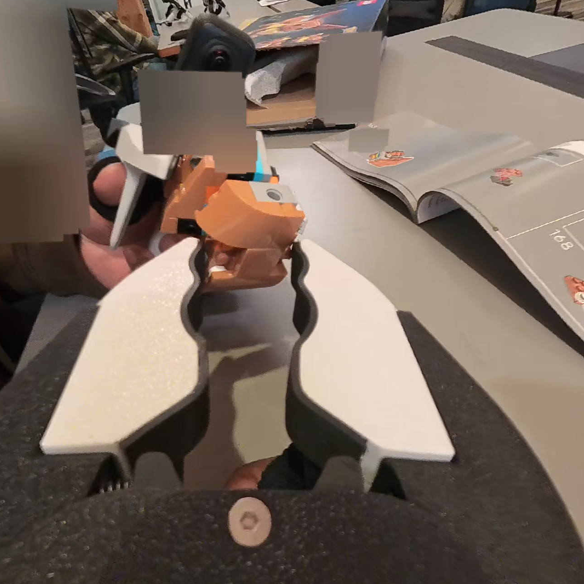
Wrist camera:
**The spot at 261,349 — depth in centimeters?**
Approximately 23.7 centimeters.

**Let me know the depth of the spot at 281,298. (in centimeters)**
Estimated at 26.4 centimeters.

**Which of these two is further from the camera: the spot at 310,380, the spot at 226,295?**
The spot at 226,295 sits farther back.

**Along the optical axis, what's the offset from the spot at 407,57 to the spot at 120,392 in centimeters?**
I'd say -52.1 centimeters.

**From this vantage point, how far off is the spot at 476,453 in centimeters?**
The camera is 6.9 centimeters from the spot at 476,453.

